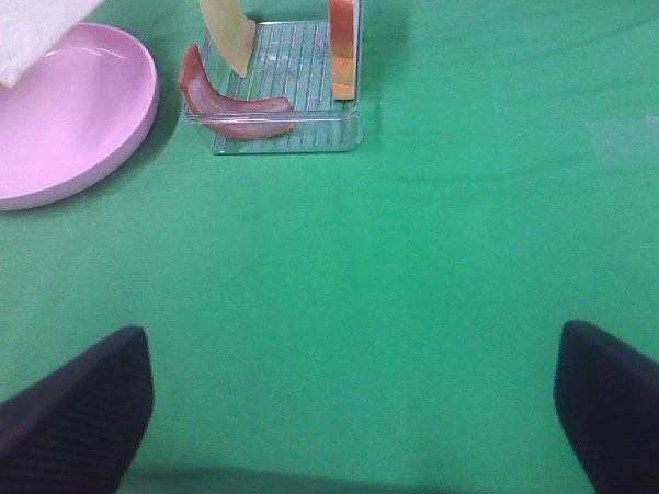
Please estimate how far the plate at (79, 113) lies ahead of the gripper tips along its pointing axis. Roughly is fine.
14 inches

Left or right of the claw is the plate?
Left

